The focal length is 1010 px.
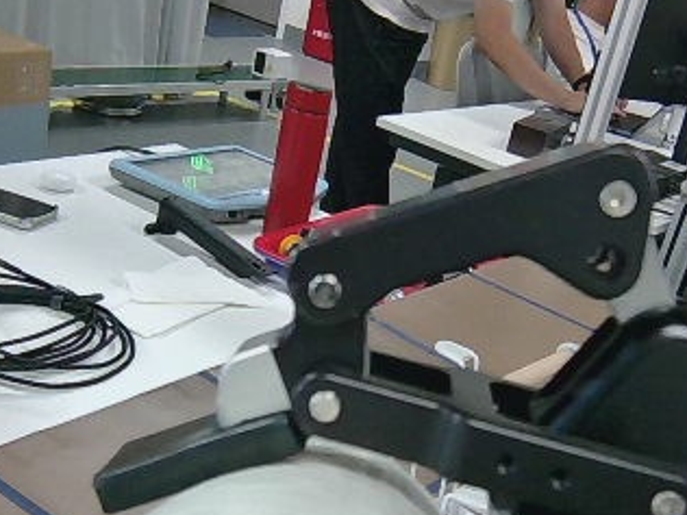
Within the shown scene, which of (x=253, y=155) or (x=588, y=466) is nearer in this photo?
(x=588, y=466)

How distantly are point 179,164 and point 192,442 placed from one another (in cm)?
144.2

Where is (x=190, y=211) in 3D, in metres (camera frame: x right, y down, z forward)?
(-0.206, -0.061, 1.378)

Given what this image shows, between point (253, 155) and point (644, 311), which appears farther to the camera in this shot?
point (253, 155)

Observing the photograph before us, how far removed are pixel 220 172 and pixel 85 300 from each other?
0.508 meters

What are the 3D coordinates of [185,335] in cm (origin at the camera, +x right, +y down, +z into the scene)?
(-17.5, 8.8, 112.4)

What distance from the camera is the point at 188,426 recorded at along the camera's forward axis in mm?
174

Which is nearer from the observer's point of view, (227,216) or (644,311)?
(644,311)

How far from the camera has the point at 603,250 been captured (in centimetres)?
16.2

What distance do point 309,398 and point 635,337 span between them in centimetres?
5.4

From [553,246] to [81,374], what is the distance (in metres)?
0.898

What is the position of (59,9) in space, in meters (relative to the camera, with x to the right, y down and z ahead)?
(-1.158, -1.007, 4.264)

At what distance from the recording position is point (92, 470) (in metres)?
0.733

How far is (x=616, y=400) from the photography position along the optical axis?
162 millimetres

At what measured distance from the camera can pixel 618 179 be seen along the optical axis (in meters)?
0.157

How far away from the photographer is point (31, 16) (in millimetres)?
4179

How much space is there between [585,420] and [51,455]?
0.642 meters

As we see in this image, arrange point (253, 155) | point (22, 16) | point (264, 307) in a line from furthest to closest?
1. point (22, 16)
2. point (253, 155)
3. point (264, 307)

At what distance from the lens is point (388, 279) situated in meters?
0.161

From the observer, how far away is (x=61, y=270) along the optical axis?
121.4cm

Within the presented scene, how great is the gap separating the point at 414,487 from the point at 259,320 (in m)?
1.022

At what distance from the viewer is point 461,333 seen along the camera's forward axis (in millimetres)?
1095

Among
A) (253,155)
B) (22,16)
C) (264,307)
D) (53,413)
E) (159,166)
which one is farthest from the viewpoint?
(22,16)
